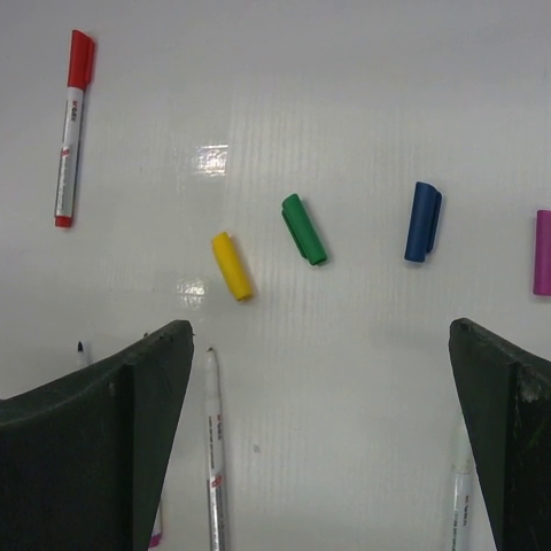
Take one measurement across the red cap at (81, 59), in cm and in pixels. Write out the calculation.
Actual size ~ 3.8 cm
Endpoints: (78, 87), (84, 33)
Apparent size = sqrt((84 - 78)**2 + (87 - 33)**2) = 54 px
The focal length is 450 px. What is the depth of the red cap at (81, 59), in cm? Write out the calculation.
Distance from the camera = focal length * actual size / apparent size = 450 * 3.8 / 54 = 31.7 cm
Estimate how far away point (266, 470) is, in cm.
26.4
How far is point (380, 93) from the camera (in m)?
0.257
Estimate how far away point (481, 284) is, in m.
0.234
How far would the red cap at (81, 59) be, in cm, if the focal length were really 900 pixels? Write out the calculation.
Distance from the camera = focal length * actual size / apparent size = 900 * 3.8 / 54 = 63.3 cm
